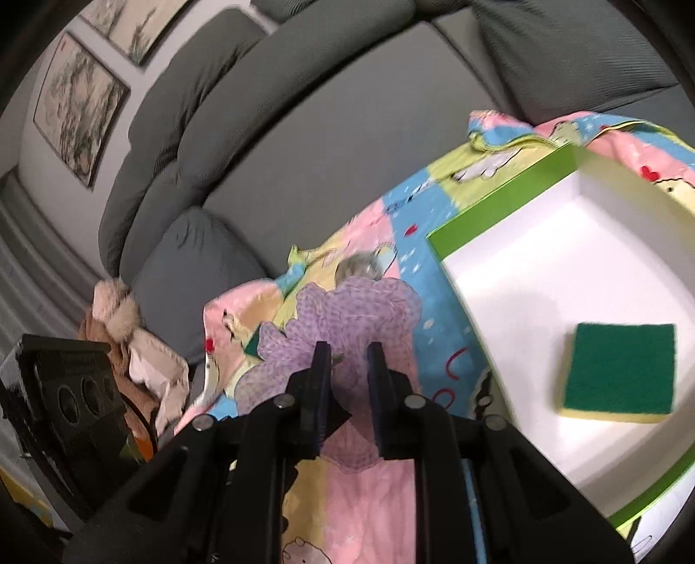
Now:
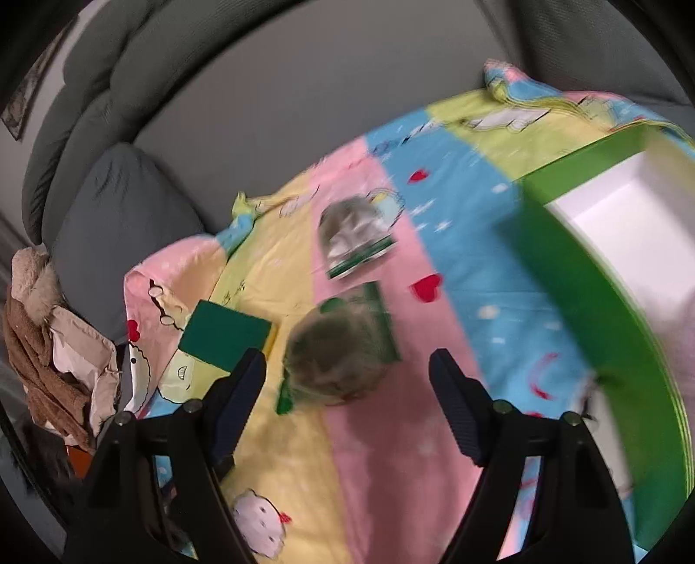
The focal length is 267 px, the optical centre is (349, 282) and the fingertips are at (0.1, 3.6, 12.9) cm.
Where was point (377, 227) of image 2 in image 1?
[368, 273]
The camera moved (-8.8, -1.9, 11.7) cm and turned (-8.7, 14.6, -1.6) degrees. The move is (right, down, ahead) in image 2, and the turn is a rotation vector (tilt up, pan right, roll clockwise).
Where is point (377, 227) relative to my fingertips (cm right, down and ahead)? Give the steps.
In image 1: (368, 273)
Lens distortion: small
With the camera's turn undone = (368, 273) rotated by (8.7, -14.6, 1.6) degrees = (300, 231)
Parallax in x = 300 - 377 = -77 px
Pixels from centre = 300 - 349 = -49 px
Depth = (focal length * move right - pixels from centre * move ahead) / parallax = (267 * (-8.8) - (-49) * 11.7) / (-77) = (-2349.6 - (-573.3)) / (-77) = -1776.3 / (-77) = 23.1 cm
Right of the camera = (x - centre x) * depth / focal length = (377 - 349) * 23.1 / 267 = 2.4 cm
Down from the camera = (y - centre y) * depth / focal length = (227 - 282) * 23.1 / 267 = -4.8 cm
Offset = (right, down, depth) - fingertips = (2.4, -4.8, 23.1) - (0.1, 3.6, 12.9) = (2.3, -8.4, 10.2) cm
Between the fingers? no
